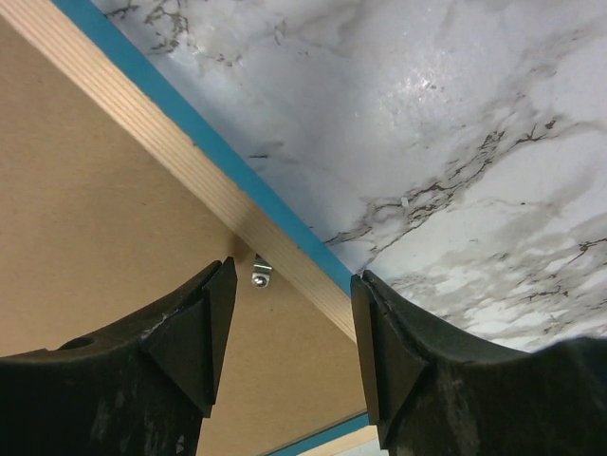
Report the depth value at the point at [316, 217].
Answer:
Looks like 0.160 m.
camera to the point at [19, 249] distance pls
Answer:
Somewhere near 0.156 m.
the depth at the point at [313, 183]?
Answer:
It's 0.151 m away.
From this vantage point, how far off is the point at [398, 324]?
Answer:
That's 0.089 m.
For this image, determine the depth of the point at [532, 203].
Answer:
The depth is 0.157 m.
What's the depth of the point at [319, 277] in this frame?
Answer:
It's 0.159 m away.
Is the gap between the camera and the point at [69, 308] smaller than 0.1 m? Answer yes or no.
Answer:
no
